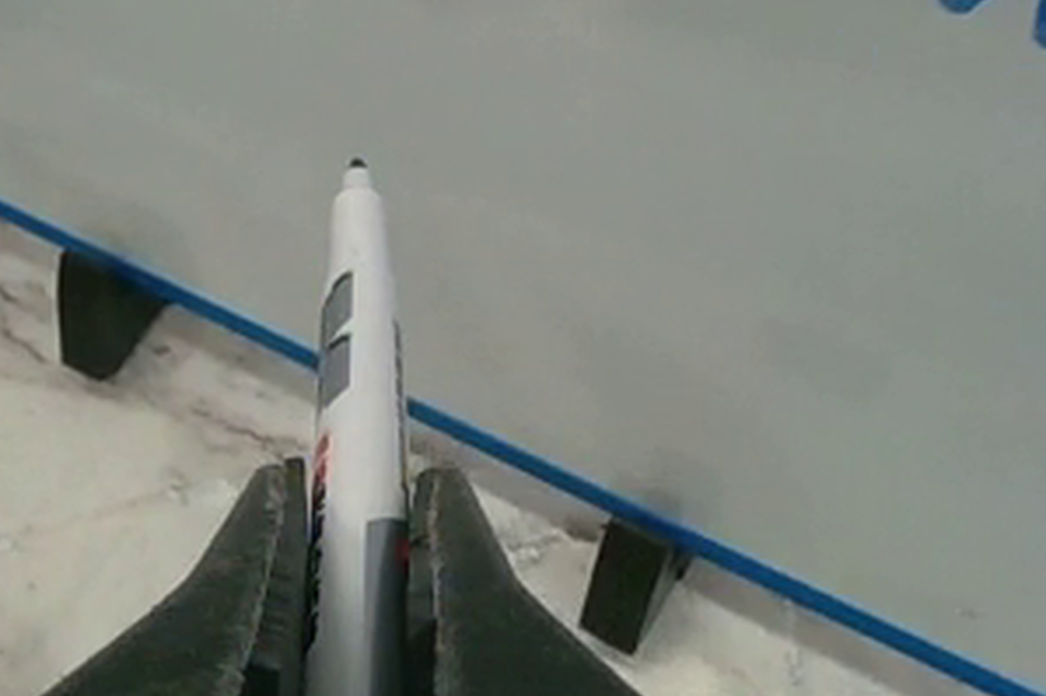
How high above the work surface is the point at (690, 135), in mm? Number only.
106

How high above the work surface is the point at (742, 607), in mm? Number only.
0

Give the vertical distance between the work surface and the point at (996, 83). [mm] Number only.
129

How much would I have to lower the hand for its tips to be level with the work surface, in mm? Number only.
143

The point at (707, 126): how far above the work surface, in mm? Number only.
108

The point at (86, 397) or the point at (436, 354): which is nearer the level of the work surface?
point at (86, 397)

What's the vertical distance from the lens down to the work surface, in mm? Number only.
280

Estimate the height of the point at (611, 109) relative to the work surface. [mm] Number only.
106

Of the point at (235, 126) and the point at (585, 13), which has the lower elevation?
point at (235, 126)

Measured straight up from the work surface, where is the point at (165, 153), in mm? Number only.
58

